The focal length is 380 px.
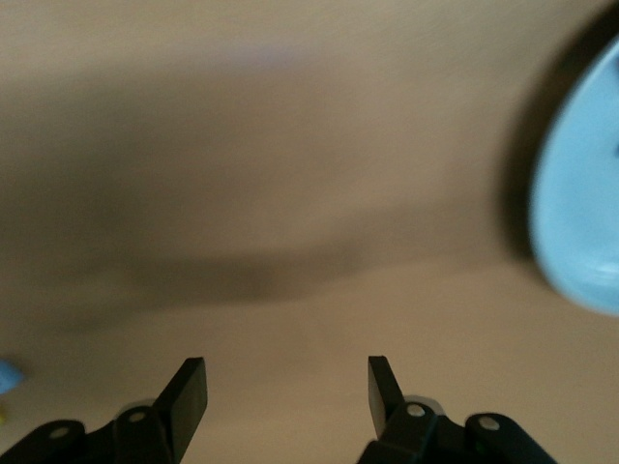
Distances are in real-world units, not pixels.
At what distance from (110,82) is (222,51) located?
5.7 centimetres

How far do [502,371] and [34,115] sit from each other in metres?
0.35

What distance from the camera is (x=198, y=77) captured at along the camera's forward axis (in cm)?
18.2

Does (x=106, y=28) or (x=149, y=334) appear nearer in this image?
(x=106, y=28)

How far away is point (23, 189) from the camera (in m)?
0.20

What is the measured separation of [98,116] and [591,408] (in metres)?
0.42

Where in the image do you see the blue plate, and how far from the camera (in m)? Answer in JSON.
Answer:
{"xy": [579, 204], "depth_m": 0.217}

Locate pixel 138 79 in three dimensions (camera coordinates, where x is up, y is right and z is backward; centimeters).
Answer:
(7.5, -8.4, -18.0)

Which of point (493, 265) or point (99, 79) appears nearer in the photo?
point (99, 79)

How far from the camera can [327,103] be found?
190mm

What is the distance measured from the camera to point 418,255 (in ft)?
0.77

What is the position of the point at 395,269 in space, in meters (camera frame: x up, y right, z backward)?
(-0.023, 0.053, -0.239)

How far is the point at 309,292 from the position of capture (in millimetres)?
244

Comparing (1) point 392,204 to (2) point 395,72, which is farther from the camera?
(1) point 392,204

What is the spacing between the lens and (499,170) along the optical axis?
0.688 ft

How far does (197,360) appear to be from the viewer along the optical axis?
5.82 inches

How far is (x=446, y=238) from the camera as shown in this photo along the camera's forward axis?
0.23 metres

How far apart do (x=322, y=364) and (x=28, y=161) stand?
0.22 meters
